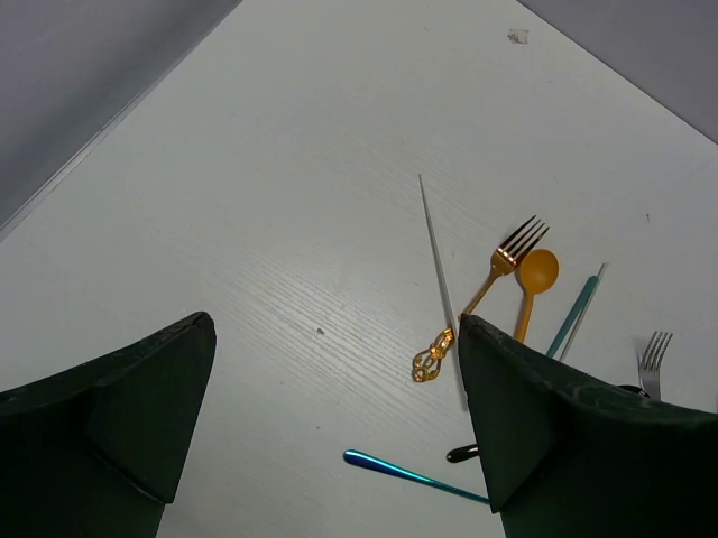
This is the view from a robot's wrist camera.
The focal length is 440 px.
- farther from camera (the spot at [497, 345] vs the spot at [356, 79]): The spot at [356, 79].
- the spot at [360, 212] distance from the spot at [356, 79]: 15.2 cm.
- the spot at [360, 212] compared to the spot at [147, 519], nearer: The spot at [147, 519].
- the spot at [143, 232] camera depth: 37.0 cm.
